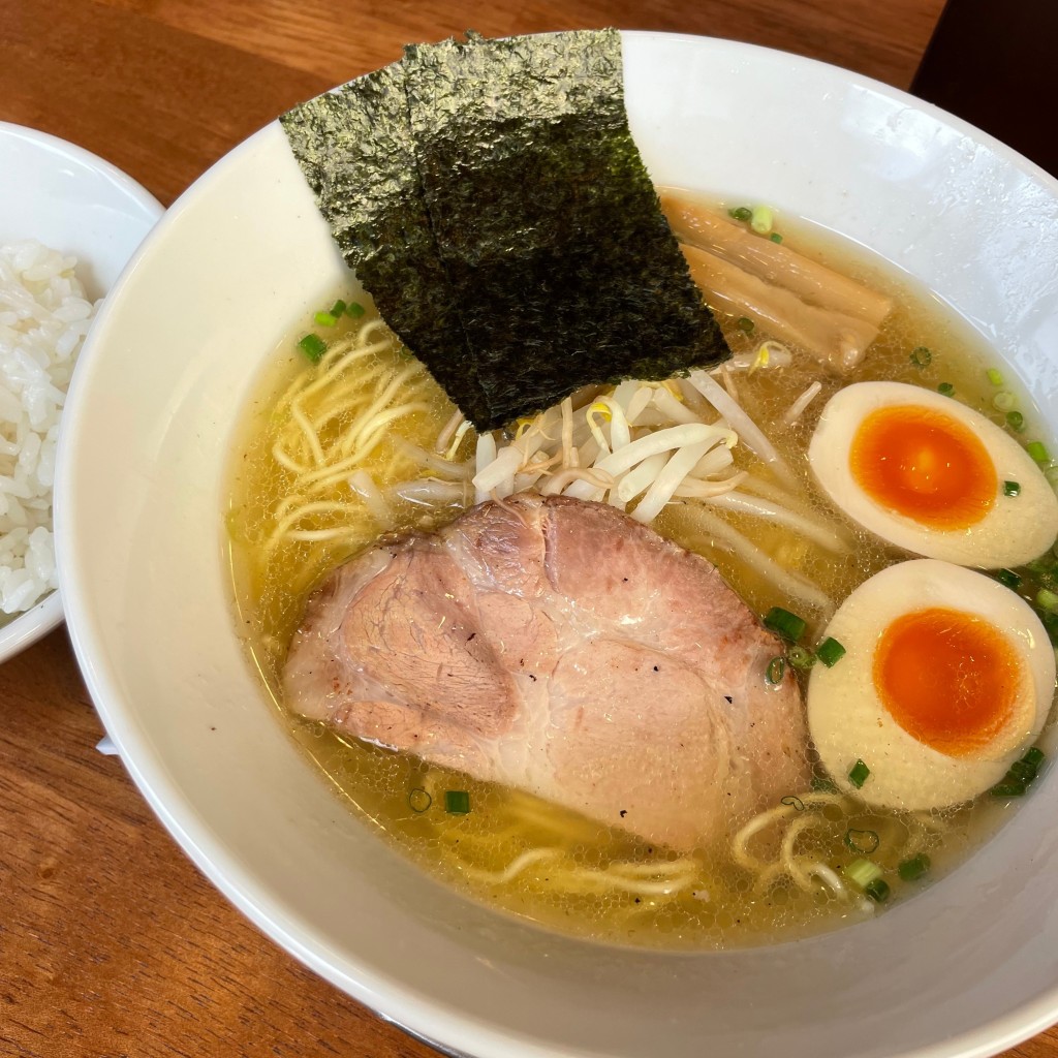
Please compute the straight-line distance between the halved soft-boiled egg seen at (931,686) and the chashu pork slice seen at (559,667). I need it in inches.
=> About 2.8 in.
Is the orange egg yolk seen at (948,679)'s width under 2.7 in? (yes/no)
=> Yes.
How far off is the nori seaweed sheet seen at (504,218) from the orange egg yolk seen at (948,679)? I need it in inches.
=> About 5.1 in.
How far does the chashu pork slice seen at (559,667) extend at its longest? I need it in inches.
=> About 3.8 in.
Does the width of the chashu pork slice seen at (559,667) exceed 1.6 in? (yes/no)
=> Yes.
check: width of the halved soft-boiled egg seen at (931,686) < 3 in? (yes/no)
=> Yes.
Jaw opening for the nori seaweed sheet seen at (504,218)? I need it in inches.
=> About 2.6 in.
